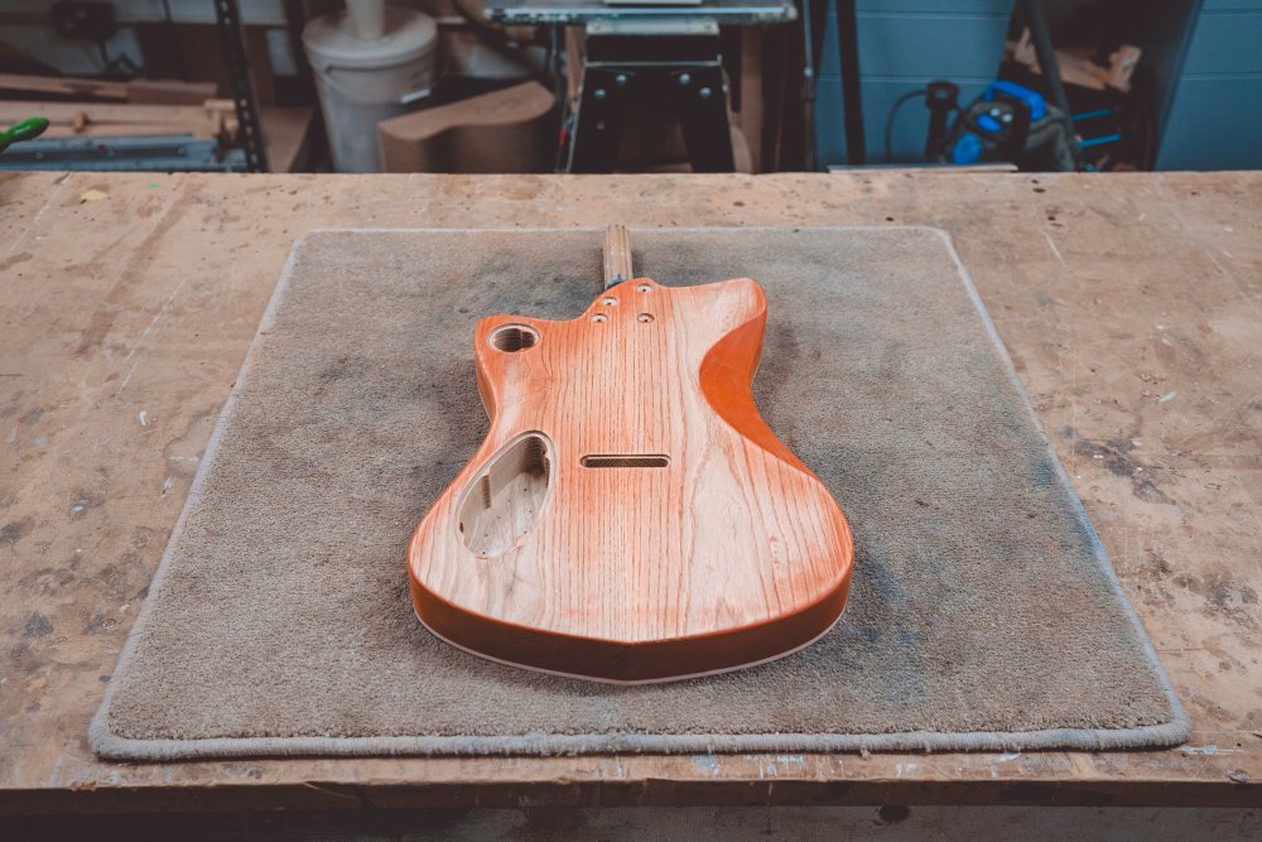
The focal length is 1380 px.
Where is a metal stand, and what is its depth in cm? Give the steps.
Location: (655, 86)
Edges: (579, 100), (726, 81)
Span in the image = sqrt((726 - 579)**2 + (100 - 81)**2) = 148 px
True span ~ 21.9 cm
Depth = focal length * true span / span in the image = 1380 * 21.9 / 148 = 204.2 cm
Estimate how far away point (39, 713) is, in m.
1.051
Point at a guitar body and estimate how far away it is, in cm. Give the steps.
Location: (631, 499)
Edges: (427, 624), (760, 415)
Span in the image = sqrt((760 - 427)**2 + (624 - 415)**2) = 393 px
True span ~ 31.5 cm
Depth = focal length * true span / span in the image = 1380 * 31.5 / 393 = 110.6 cm
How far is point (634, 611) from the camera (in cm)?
102.5
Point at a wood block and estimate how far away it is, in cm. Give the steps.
Location: (475, 135)
Edges: (381, 148), (553, 124)
Span in the image = sqrt((553 - 381)**2 + (148 - 124)**2) = 174 px
True span ~ 37.1 cm
Depth = focal length * true span / span in the image = 1380 * 37.1 / 174 = 294.2 cm
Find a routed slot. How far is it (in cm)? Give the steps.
Location: (506, 496)
Edges: (473, 553), (542, 436)
Span in the image = sqrt((542 - 473)**2 + (553 - 436)**2) = 136 px
True span ~ 11.3 cm
Depth = focal length * true span / span in the image = 1380 * 11.3 / 136 = 114.7 cm
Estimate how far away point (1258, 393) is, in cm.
134.9
